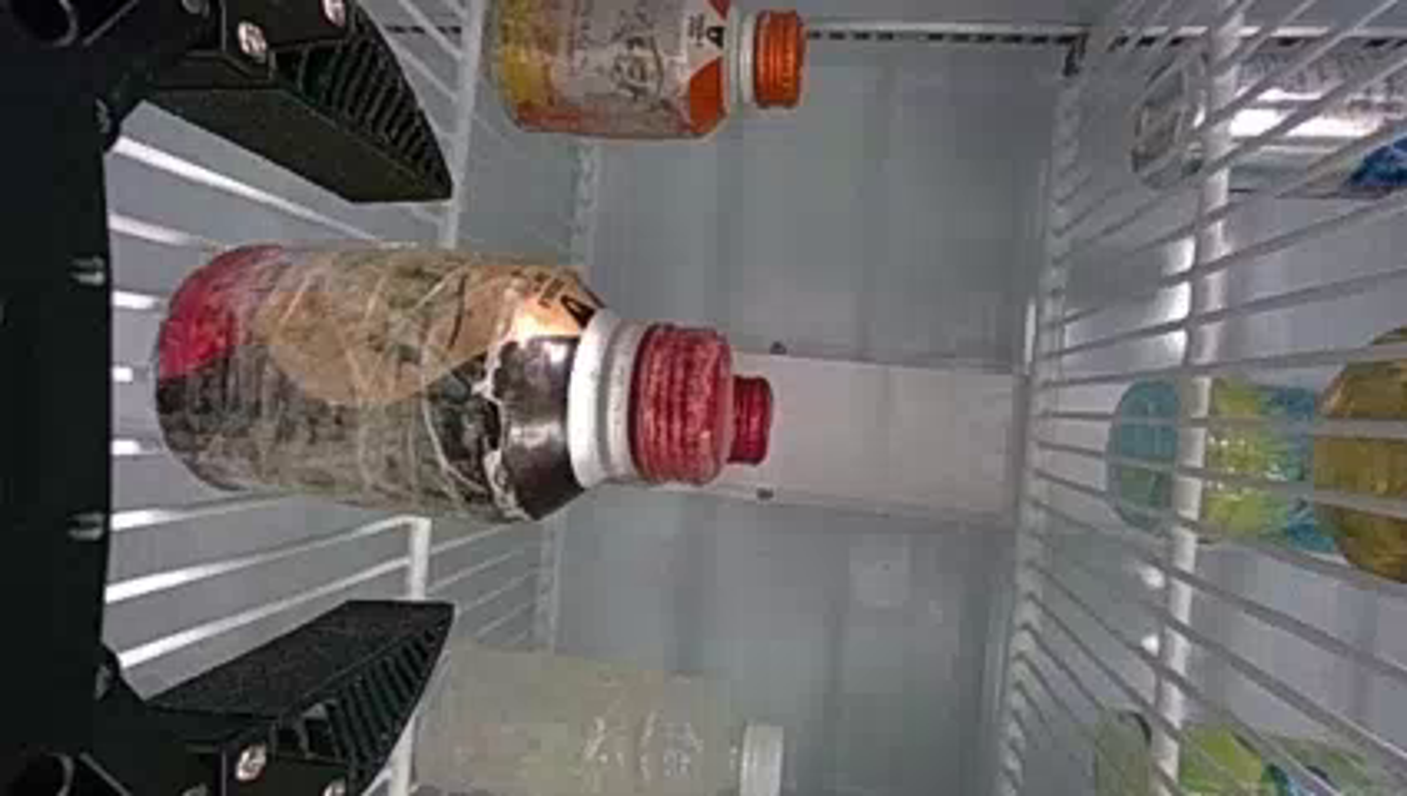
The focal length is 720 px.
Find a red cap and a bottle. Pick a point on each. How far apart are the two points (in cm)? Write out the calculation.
Red cap: at (691, 426), depth: about 15.8 cm
Bottle: at (416, 379), depth: about 14.8 cm
Offset in the image plane: about 5.7 cm
Depth offset = 15.8 - 14.8 = 1.0 cm
Straight-line distance = sqrt(offset in the image plane^2 + depth offset^2) = sqrt(5.7^2 + 1.0^2) = 5.8 cm
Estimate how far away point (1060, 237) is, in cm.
39.8
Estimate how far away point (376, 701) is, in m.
0.13
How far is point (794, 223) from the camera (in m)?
0.45
